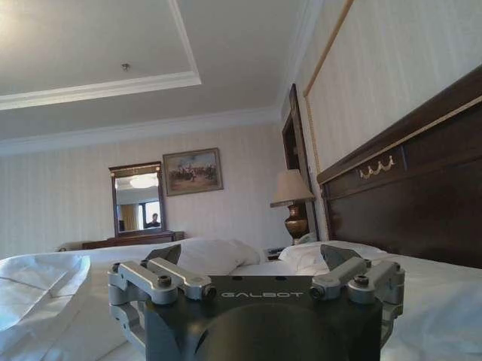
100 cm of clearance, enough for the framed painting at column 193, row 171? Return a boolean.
true

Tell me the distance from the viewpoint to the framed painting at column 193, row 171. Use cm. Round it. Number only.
413

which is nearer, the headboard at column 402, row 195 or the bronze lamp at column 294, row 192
headboard

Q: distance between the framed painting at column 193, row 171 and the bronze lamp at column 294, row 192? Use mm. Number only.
1875

